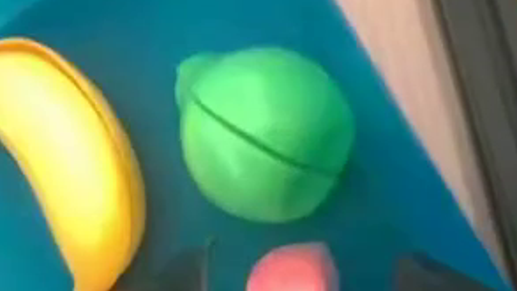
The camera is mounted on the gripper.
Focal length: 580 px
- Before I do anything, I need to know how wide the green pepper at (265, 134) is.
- I'd estimate 4.8cm.
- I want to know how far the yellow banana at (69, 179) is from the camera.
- 17.4cm.
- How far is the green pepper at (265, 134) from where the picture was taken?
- I'd estimate 15.0cm.
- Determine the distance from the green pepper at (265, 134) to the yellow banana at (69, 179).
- About 6.4cm, straight-line.
